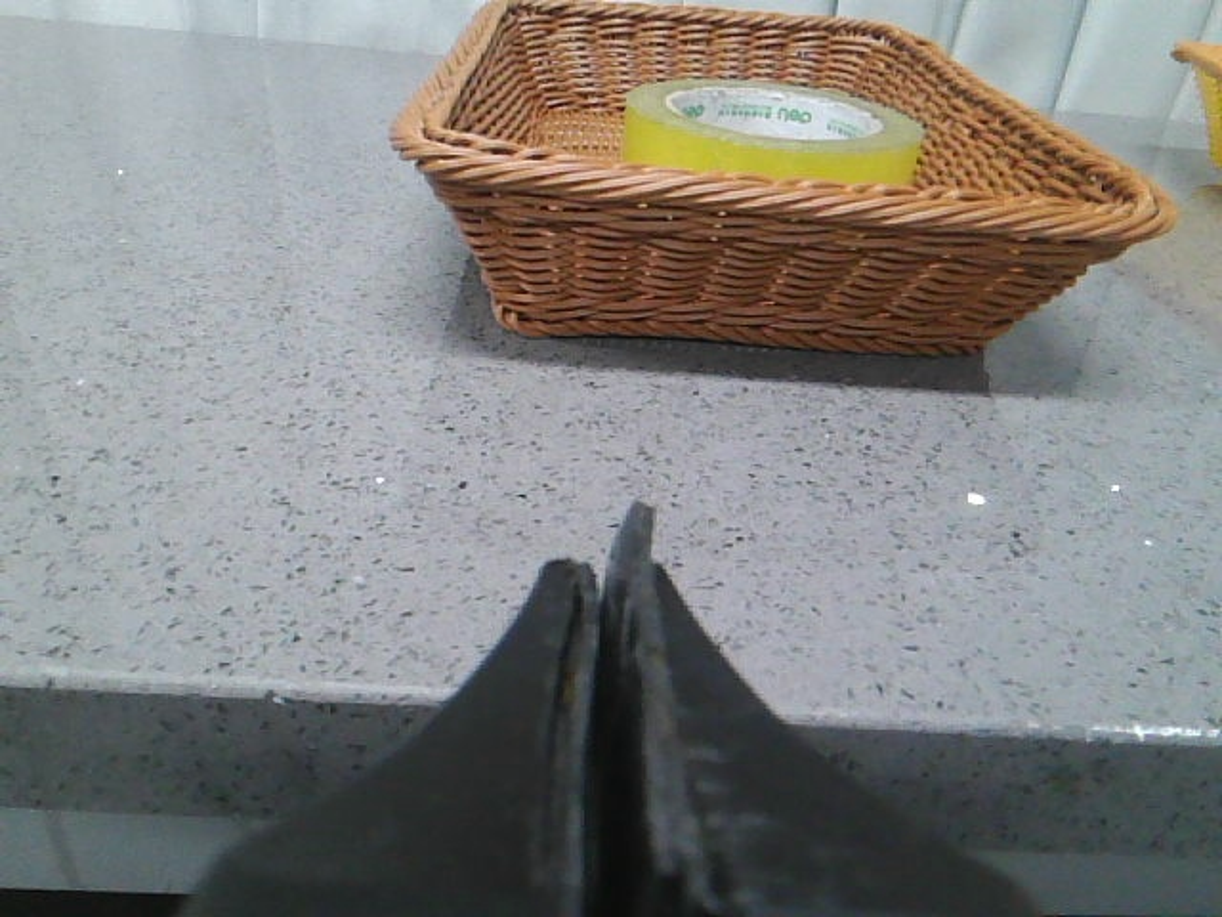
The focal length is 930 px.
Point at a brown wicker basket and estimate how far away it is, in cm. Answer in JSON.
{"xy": [764, 237], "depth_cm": 27.3}
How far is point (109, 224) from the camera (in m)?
0.373
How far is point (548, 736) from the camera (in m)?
0.076
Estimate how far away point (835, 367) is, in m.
0.318
